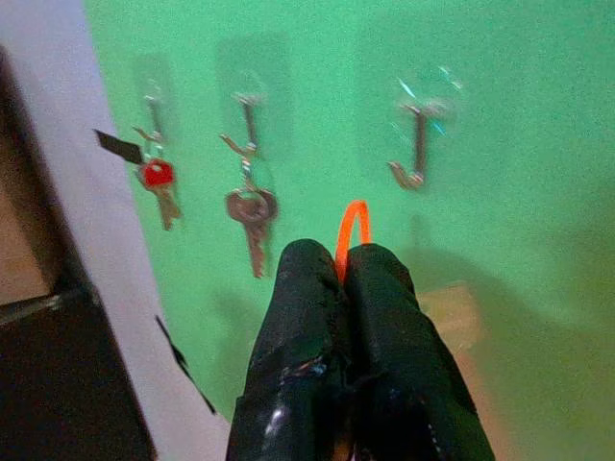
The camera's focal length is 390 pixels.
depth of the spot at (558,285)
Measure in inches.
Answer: 4.0 inches.
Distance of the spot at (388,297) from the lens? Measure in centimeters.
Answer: 7.3 centimeters.
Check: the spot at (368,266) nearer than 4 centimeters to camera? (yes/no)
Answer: No.
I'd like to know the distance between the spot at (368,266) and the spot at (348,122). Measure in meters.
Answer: 0.065 meters.
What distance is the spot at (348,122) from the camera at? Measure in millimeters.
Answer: 133 millimeters.
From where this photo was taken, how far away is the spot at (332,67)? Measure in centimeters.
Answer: 13.1 centimeters.
